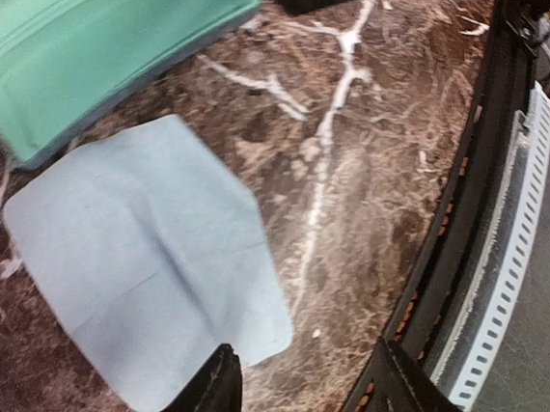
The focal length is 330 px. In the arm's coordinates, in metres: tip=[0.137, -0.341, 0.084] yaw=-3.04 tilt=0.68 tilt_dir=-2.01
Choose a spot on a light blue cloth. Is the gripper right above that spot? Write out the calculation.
Light blue cloth: pixel (138, 233)
Going straight down, the gripper lands at: (252, 308)
Error right in the picture ≈ -0.057 m
Error up in the picture ≈ 0.038 m
Picture right, in the arm's axes = (cos(yaw), sin(yaw)) = (cos(-3.04), sin(-3.04)) = (-0.995, -0.101)
Picture up, in the arm's axes = (-sin(yaw), cos(yaw)) = (0.101, -0.995)
Move = error right * picture right + error up * picture up = -0.057 * (-0.995, -0.101) + 0.038 * (0.101, -0.995) = (0.061, -0.032) m
Target = tip + move = (0.137, -0.341) + (0.061, -0.032) = (0.198, -0.373) m
Length of the move = sqrt(0.061^2 + (-0.032)^2) = 0.069 m
Lined up (within 0.02 m)? 0.069 >= 0.02, so no
